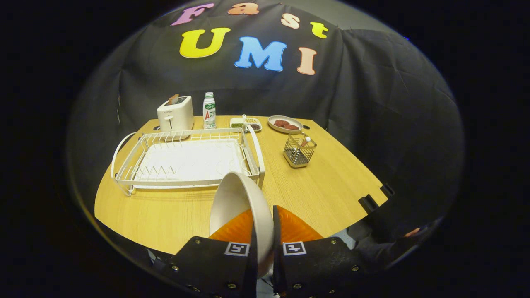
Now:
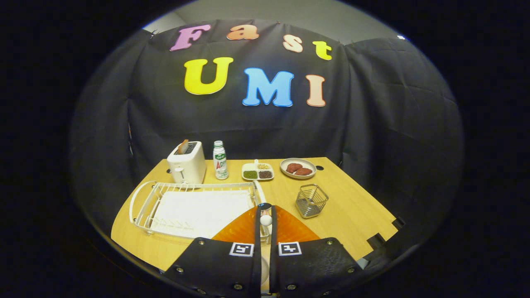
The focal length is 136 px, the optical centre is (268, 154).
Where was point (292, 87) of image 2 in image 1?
[284, 55]
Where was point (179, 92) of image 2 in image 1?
[173, 57]
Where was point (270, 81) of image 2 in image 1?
[263, 48]
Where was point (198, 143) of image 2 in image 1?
[188, 97]
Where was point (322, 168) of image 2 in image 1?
[308, 127]
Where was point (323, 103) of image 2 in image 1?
[312, 72]
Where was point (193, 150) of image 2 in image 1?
[183, 101]
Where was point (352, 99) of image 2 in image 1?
[342, 73]
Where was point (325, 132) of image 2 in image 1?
[313, 99]
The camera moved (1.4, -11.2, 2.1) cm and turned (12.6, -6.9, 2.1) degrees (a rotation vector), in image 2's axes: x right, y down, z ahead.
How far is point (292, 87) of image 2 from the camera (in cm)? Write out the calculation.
In image 1: (284, 55)
Lens distortion: too large to triangulate
Estimated depth: about 84.2 cm
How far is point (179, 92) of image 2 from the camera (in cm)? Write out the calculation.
In image 1: (173, 57)
Lens distortion: too large to triangulate
Estimated depth: about 63.7 cm
